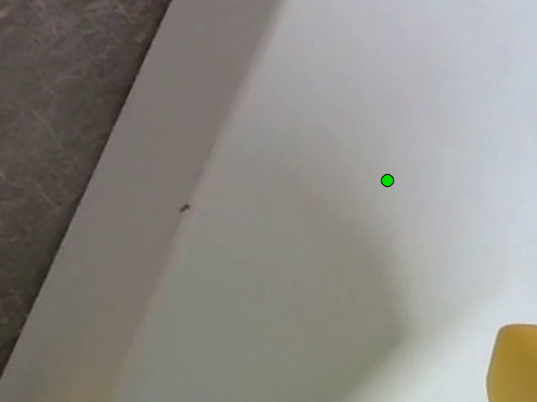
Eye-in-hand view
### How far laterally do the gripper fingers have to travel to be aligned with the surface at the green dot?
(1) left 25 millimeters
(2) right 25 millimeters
(2)

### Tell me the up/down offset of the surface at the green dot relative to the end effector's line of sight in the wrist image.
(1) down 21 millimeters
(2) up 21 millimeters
(2)

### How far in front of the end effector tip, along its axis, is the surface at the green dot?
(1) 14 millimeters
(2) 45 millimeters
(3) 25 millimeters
(1)

